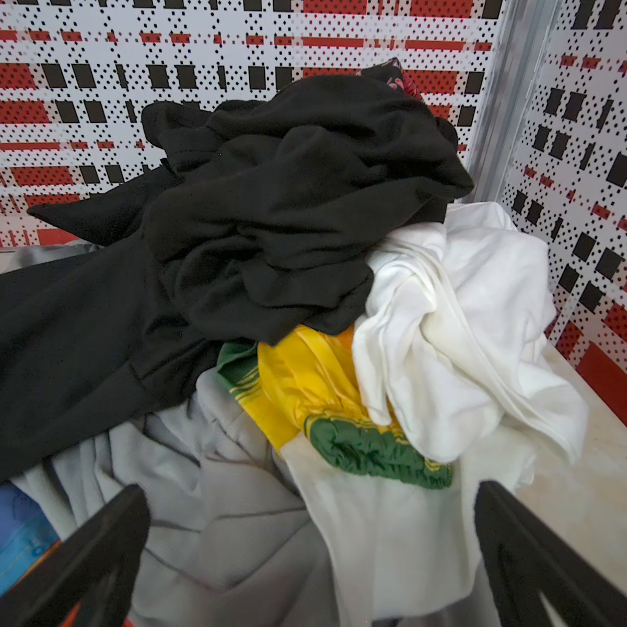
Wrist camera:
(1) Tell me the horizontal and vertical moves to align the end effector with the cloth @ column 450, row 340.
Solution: Approximately 6.1 centimetres right and 0.5 centimetres up.
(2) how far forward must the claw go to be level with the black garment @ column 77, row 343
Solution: Around 10.8 centimetres forward.
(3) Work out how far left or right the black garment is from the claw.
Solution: Approximately 13.3 centimetres left.
